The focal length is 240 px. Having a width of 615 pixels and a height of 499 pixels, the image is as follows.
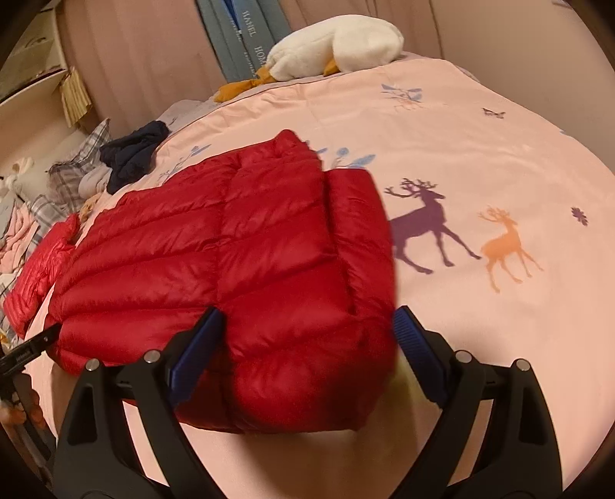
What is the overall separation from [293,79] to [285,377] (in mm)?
862

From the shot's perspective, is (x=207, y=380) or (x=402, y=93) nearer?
(x=207, y=380)

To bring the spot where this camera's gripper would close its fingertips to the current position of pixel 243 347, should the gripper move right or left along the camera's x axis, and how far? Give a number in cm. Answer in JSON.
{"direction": "left", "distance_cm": 3.0}

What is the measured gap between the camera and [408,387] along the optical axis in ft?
0.323

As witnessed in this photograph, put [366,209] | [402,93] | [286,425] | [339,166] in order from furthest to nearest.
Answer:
[402,93], [339,166], [366,209], [286,425]

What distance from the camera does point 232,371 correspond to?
3.62 inches

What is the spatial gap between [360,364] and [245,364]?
5.0 centimetres

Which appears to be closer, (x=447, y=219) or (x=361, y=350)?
(x=361, y=350)

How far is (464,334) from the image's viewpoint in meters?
0.106

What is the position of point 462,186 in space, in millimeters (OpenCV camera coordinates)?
(148, -56, 188)

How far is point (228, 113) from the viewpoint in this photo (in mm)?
593

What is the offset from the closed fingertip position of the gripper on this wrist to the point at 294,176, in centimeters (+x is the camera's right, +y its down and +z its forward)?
(-1.0, -8.4, 3.1)

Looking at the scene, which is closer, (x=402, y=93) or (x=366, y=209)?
(x=366, y=209)

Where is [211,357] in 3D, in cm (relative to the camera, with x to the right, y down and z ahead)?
(-4.3, 5.0, 9.0)

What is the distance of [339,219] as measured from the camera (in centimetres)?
13.1

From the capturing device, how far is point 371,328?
3.81 inches

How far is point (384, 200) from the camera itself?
0.206m

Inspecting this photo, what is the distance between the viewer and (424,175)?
215 millimetres

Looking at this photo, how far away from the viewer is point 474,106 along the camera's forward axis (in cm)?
32.2

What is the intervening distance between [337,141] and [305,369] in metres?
0.321

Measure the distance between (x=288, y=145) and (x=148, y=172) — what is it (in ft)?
2.205

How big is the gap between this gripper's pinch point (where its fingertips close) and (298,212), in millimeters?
55

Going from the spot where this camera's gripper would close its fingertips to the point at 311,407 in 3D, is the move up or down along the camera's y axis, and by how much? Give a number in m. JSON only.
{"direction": "down", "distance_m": 0.029}

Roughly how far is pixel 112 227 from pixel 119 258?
5.5 centimetres

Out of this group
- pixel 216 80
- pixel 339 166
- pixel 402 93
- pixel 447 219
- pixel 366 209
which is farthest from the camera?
pixel 216 80

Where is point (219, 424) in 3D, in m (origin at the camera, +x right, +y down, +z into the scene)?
(-0.043, 0.087, 0.084)

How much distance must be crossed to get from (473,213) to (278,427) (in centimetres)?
20.1
